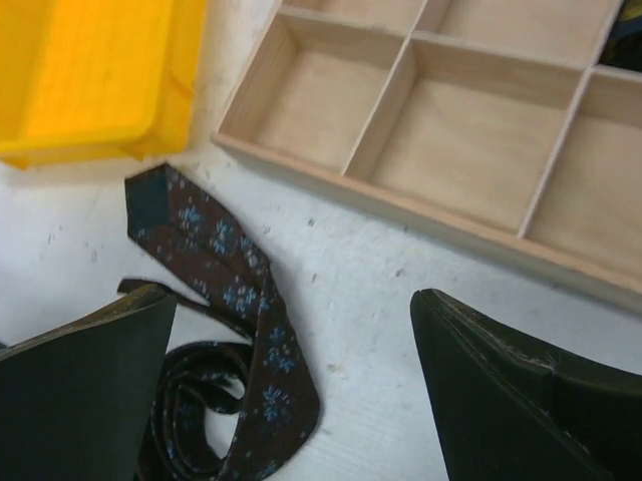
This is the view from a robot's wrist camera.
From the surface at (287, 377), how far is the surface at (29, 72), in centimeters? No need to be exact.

45 cm

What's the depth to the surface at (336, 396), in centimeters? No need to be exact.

30 cm

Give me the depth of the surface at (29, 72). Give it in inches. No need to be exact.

18 in

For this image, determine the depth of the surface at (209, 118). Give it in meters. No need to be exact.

0.39 m

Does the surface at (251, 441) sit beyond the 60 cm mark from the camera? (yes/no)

No

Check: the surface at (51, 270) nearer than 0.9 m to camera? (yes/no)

Yes

